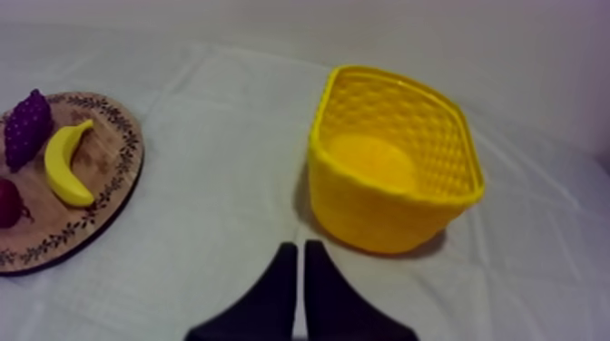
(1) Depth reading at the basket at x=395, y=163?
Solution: The camera is 47.7 centimetres from the basket at x=395, y=163.
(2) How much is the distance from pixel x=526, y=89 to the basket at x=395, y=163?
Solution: Somewhere around 38.0 centimetres.
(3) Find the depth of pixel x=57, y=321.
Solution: Roughly 23.3 centimetres from the viewpoint.
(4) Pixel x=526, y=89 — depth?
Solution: I'd say 61.2 centimetres.
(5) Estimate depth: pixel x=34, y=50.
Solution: Close to 52.1 centimetres.
